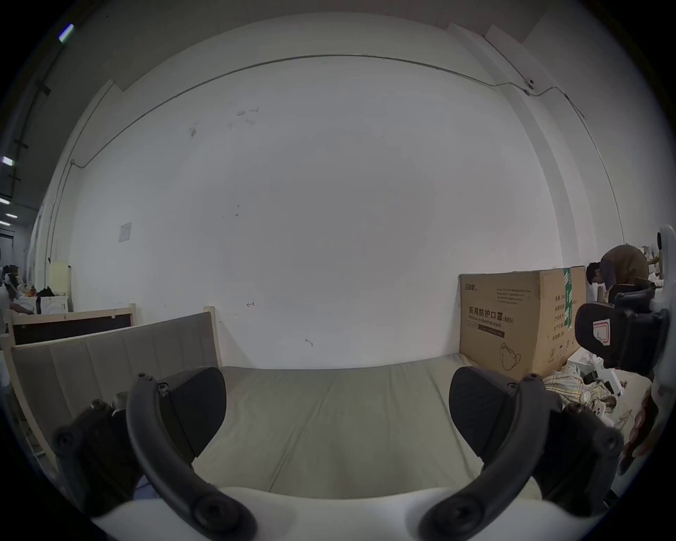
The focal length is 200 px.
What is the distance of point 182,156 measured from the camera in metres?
1.141

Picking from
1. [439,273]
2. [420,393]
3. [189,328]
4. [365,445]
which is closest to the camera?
[365,445]

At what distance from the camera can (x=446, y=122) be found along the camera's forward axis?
1.113 m

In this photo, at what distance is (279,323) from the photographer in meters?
1.076

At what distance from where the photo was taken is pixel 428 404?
1.982 ft

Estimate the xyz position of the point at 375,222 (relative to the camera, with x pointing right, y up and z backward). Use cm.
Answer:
(20.9, 27.7, -109.4)

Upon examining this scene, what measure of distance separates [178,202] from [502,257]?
234.7cm

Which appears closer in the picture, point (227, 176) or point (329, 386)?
point (329, 386)

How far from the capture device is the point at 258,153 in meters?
1.127

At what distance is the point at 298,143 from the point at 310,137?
90mm

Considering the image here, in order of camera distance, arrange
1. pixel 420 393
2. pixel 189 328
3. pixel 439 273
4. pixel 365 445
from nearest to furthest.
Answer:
pixel 365 445 < pixel 420 393 < pixel 189 328 < pixel 439 273

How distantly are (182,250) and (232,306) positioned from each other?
554 millimetres

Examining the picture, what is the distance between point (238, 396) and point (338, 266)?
0.828 meters

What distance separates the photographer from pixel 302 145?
1124 mm

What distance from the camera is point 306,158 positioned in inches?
44.05

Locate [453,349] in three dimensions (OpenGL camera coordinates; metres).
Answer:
(0.718, -0.489, -1.060)

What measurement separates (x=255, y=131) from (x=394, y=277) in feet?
4.540

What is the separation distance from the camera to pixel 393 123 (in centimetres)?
112.0

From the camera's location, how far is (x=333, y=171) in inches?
43.75

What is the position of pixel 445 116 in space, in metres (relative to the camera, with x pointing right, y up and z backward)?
(0.846, 1.219, -1.115)

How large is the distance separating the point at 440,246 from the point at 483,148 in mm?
966

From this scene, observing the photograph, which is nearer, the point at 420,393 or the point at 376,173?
the point at 420,393

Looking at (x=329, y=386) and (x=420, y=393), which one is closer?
(x=420, y=393)
